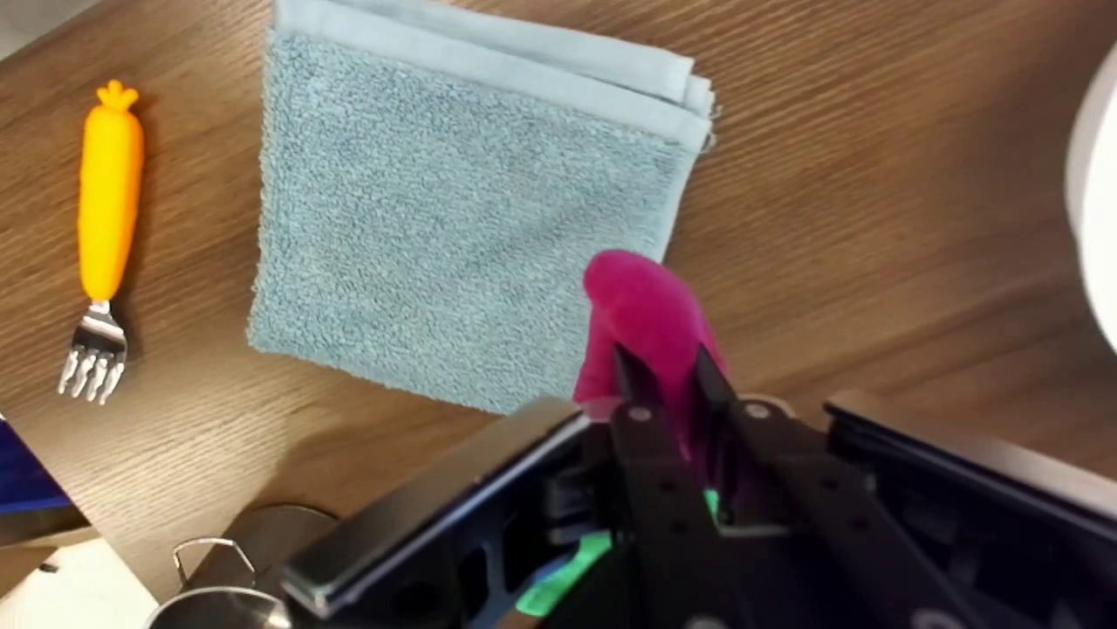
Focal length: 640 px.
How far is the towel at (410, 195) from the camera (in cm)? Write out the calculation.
True span ≈ 18.1 cm
Edges: (261, 165), (665, 248)
Apparent span = √((665 − 261)² + (248 − 165)²) = 412 px
Distance from the camera = focal length × true span ÷ apparent span = 640 × 18.1 ÷ 412 = 28.1 cm
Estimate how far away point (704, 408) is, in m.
0.143
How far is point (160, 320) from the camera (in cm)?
31.9
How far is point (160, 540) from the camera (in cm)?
36.9
